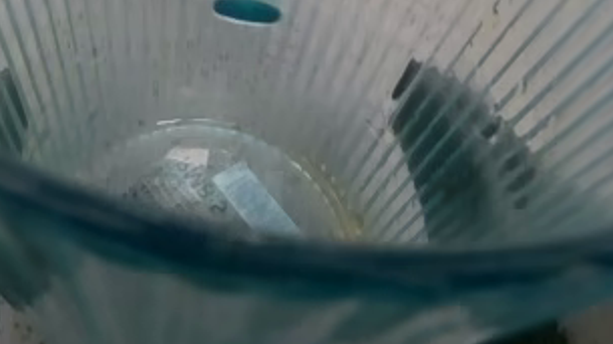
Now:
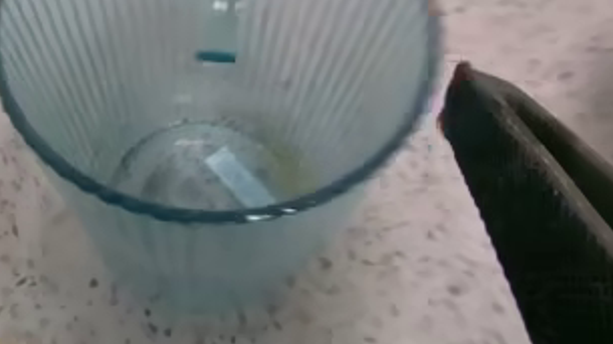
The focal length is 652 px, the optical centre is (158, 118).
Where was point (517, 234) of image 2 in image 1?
on the gripper
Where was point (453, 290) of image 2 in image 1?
out of view
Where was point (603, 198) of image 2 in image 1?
on the gripper
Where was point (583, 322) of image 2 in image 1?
on the gripper
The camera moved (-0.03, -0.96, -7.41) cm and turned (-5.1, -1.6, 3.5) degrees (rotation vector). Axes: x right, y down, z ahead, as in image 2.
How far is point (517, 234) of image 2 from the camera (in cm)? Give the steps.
Match in image 1: it moves with the camera, so can't triangulate
Depth by eye ≈ 9.8 cm
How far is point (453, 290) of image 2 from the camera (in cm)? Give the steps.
Match in image 1: out of view, so can't triangulate
Depth by eye ≈ 20.3 cm
